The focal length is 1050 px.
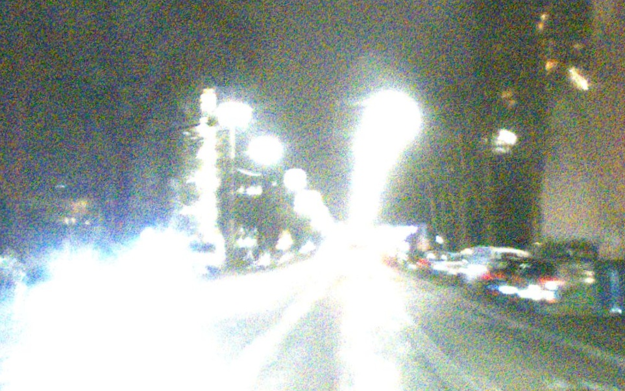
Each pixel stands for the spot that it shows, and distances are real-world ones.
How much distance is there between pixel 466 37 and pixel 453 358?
40.5m

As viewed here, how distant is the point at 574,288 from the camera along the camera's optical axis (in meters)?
27.5

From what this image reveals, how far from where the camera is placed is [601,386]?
12369mm

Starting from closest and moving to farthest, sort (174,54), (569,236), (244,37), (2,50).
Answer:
(2,50) < (244,37) < (174,54) < (569,236)

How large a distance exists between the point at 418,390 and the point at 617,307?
1618 centimetres

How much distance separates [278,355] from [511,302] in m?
18.5

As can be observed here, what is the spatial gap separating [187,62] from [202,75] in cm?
287

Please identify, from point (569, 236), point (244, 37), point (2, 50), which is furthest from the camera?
point (569, 236)

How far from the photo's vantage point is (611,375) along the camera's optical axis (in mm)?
13486

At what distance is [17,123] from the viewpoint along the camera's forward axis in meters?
29.6

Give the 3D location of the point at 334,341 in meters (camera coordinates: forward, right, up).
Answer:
(17.67, 0.37, -2.35)

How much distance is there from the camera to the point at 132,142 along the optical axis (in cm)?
4136

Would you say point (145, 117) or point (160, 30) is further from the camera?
point (145, 117)

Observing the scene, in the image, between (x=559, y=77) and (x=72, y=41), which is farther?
(x=559, y=77)

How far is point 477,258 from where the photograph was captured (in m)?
43.4

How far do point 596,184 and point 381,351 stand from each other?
58730mm

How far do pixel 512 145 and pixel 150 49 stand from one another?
15078 mm

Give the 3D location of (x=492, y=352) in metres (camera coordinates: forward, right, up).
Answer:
(16.22, 2.83, -2.34)

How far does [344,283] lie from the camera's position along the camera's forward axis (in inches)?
2335

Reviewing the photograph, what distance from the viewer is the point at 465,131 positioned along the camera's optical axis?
126 feet

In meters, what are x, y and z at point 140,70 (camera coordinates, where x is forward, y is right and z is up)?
(38.80, -6.26, 4.33)

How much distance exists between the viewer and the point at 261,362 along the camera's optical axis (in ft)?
46.9
